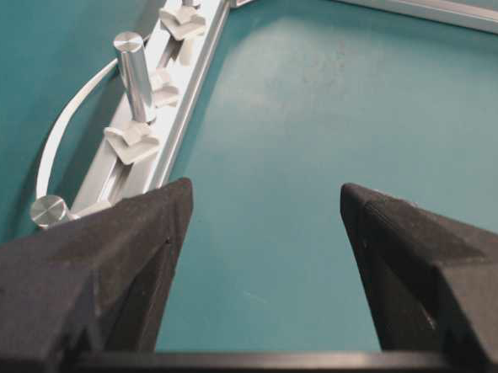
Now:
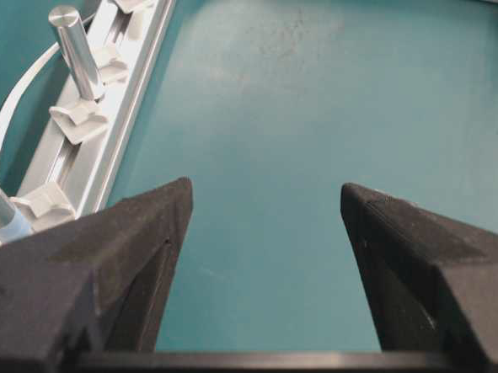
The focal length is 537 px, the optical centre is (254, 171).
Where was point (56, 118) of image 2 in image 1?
[109, 138]
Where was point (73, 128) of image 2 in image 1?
[126, 149]
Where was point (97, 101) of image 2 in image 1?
[149, 123]
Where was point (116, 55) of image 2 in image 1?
[169, 80]
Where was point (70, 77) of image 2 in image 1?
[125, 99]
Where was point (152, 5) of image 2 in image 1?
[203, 33]
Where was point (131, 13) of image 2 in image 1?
[182, 40]
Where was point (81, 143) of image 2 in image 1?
[133, 164]
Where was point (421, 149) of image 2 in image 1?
[460, 181]
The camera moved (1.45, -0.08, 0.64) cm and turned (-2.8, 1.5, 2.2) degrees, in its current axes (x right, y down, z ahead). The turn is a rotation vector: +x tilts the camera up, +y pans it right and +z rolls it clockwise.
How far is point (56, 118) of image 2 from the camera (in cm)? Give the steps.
Match in image 1: (109, 138)
Lens distortion: small
Without the rotation = (109, 138) rotated by (2.8, -1.5, -2.2) degrees = (92, 117)
Parallax in x = 92 − 56 = 36 px
Pixels from centre = 92 − 254 = -162 px
Depth = (focal length × move right − pixels from centre × move ahead) / parallax = (537 × 1.45 − (-162) × 0.64) / 36 = (778.65 − (-103.68)) / 36 = 882.33 / 36 = 24.5 cm
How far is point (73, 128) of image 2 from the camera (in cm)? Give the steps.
Match in image 1: (126, 149)
Lens distortion: small
Without the rotation = (126, 149) rotated by (2.8, -1.5, -2.2) degrees = (109, 128)
Parallax in x = 109 − 73 = 36 px
Pixels from centre = 109 − 254 = -145 px
Depth = (focal length × move right − pixels from centre × move ahead) / parallax = (537 × 1.45 − (-145) × 0.64) / 36 = (778.65 − (-92.8)) / 36 = 871.45 / 36 = 24.2 cm
